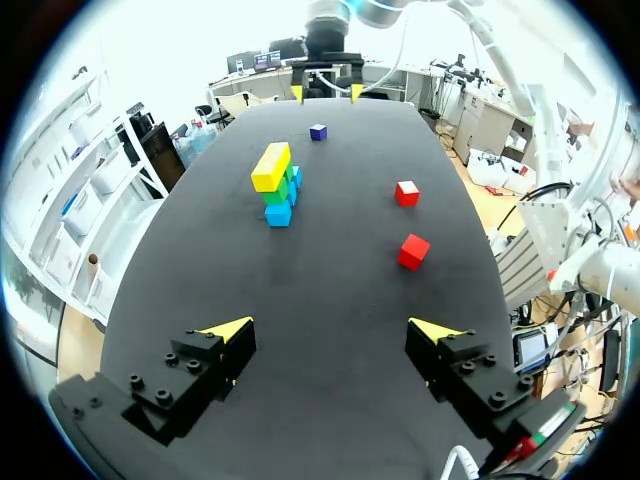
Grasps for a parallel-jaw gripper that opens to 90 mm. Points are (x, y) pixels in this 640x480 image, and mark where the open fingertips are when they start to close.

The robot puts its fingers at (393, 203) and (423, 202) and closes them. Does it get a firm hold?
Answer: Yes

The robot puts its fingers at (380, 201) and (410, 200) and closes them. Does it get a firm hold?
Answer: No

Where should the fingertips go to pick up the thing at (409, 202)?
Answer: [[383, 197], [426, 197]]

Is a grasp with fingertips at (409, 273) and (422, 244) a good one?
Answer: Yes

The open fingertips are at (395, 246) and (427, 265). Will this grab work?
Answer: Yes

